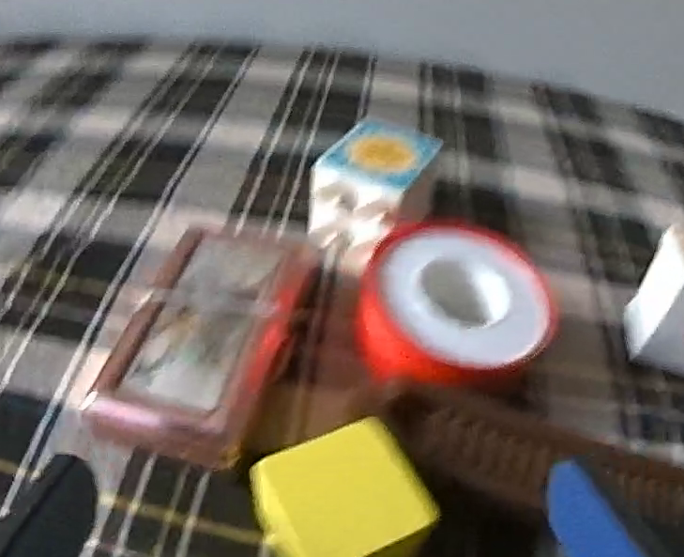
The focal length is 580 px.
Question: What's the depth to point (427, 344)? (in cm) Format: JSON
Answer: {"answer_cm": 14.3}

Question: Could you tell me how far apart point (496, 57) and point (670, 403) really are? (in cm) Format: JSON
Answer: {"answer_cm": 23.8}

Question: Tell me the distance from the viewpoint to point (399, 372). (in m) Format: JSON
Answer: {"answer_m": 0.147}

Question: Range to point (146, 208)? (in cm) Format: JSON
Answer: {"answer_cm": 20.7}

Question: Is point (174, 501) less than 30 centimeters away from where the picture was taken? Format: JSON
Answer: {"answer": true}

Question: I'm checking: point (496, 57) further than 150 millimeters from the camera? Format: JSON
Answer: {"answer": true}

